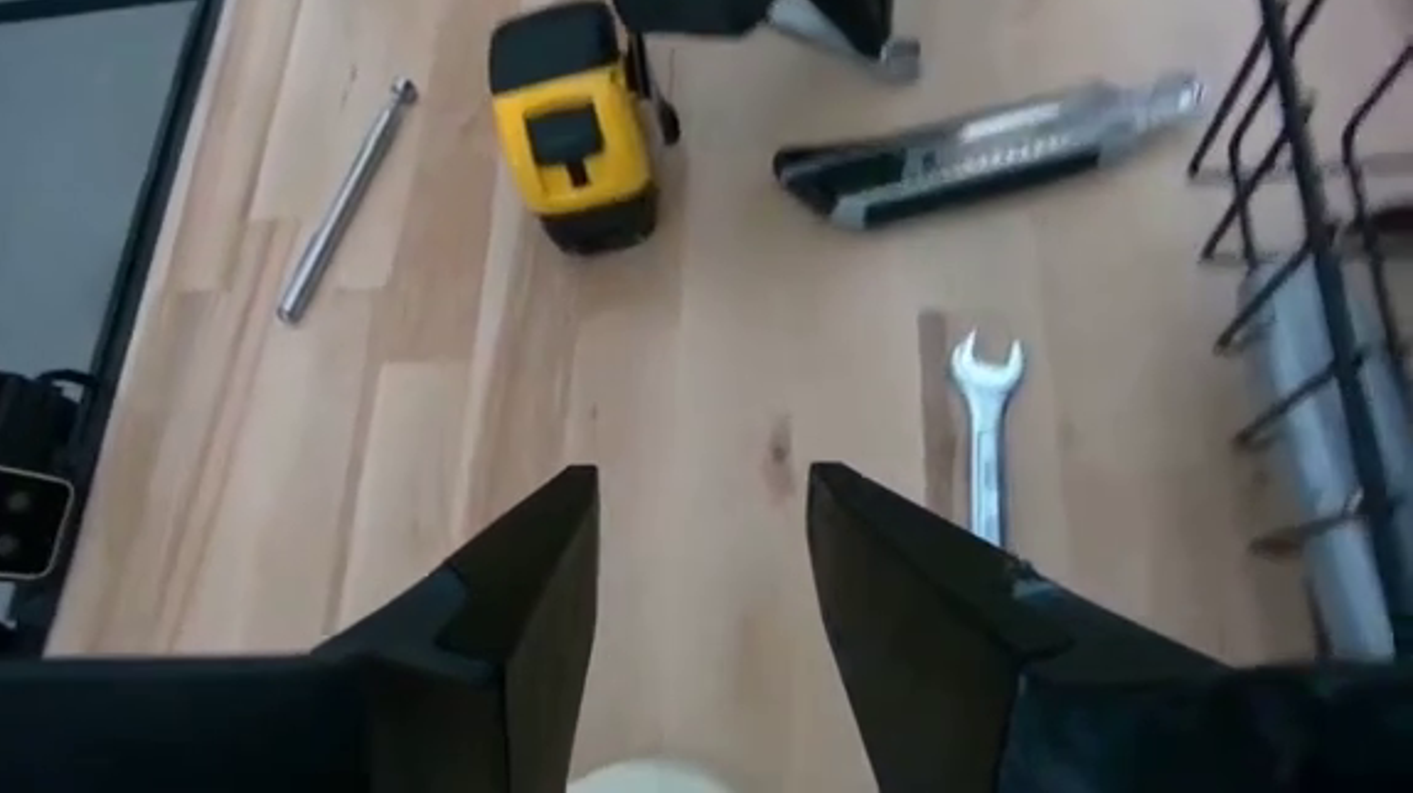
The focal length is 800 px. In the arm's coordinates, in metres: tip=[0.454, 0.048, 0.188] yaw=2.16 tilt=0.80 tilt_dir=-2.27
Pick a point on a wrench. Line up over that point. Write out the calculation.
Wrench: at (983, 378)
Where the gripper would land: (802, 608)
Gap right in the picture ~ 0.069 m
Gap up in the picture ~ 0.076 m
Picture right, in the arm's axes = (cos(yaw), sin(yaw)) = (cos(2.16), sin(2.16)) = (-0.556, 0.831)
Picture up, in the arm's axes = (-sin(yaw), cos(yaw)) = (-0.831, -0.556)
Move = gap right * picture right + gap up * picture up = 0.069 * (-0.556, 0.831) + 0.076 * (-0.831, -0.556) = (-0.102, 0.015) m
Target = tip + move = (0.454, 0.048) + (-0.102, 0.015) = (0.352, 0.063) m
Distance to move = sqrt((-0.102)**2 + 0.015**2) = 0.103 m
Lined up to begin with (within 0.02 m)? 0.103 >= 0.02, so no
